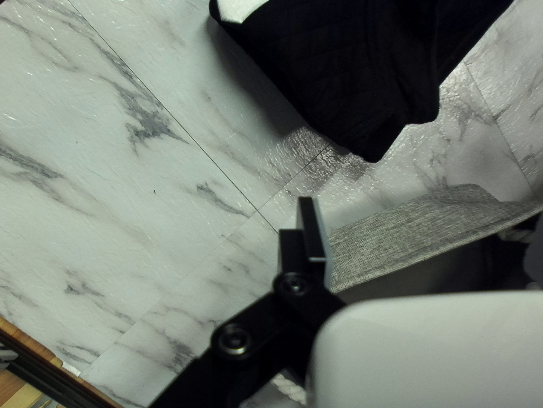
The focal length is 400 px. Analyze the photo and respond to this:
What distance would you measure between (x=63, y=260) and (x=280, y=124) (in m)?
0.272

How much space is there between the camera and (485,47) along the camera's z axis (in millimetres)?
492

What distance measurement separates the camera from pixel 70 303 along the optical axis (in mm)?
420

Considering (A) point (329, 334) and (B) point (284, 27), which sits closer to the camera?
(A) point (329, 334)

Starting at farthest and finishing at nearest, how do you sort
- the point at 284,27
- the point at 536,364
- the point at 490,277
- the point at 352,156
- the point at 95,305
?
the point at 490,277, the point at 352,156, the point at 95,305, the point at 284,27, the point at 536,364

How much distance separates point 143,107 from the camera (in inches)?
15.54

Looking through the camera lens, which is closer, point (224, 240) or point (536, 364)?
point (536, 364)

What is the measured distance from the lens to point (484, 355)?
2.71 inches

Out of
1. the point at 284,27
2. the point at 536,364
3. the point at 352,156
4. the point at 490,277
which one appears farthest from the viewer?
the point at 490,277

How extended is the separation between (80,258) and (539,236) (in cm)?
40.2

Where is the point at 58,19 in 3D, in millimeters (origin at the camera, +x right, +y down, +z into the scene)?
(-193, -167, 356)

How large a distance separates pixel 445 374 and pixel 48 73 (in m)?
0.408

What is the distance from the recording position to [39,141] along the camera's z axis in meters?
0.375

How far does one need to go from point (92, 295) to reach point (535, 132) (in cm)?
59.7

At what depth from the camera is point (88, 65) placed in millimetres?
372

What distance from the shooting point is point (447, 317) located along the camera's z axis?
3.00 inches

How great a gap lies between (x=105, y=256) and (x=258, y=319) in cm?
36.4

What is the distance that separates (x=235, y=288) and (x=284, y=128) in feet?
0.644

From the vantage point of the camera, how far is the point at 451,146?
514 millimetres

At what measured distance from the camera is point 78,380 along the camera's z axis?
44.8cm

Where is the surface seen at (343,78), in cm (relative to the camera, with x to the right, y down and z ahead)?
(6.3, -11.1, 35.5)

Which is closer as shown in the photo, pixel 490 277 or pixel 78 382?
pixel 78 382

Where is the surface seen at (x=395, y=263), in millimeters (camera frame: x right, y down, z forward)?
(126, 60, 407)
